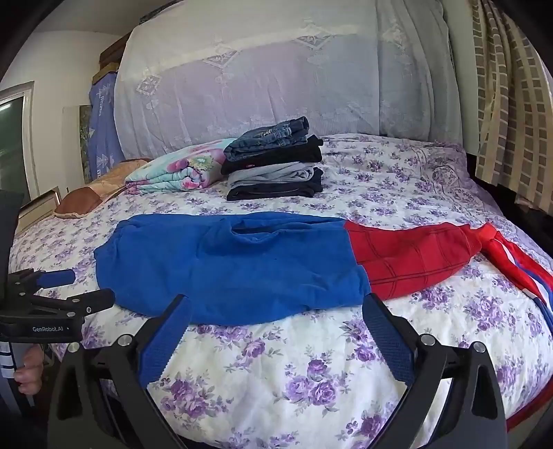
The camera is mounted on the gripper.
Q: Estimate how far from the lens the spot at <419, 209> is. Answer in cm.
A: 45.9
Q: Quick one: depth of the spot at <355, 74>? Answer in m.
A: 0.664
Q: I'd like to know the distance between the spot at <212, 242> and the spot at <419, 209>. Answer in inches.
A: 19.4
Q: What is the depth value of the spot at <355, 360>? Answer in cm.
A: 15.8
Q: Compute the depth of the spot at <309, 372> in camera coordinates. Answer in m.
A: 0.152
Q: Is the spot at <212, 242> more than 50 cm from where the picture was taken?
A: no
